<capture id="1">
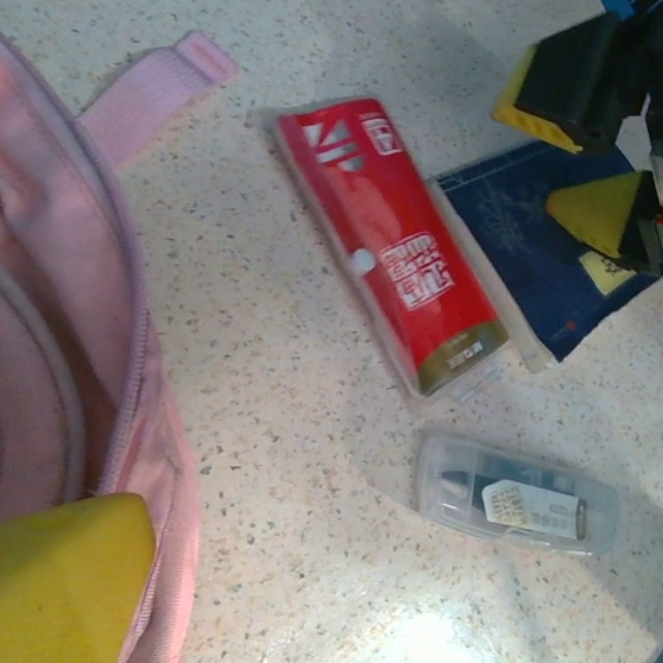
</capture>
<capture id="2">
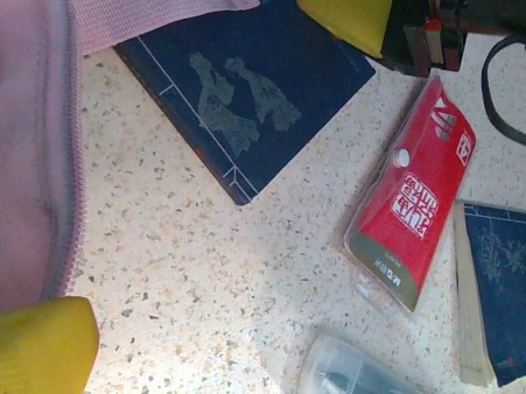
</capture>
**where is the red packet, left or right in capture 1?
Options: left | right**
right

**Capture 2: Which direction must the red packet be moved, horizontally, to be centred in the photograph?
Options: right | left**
left

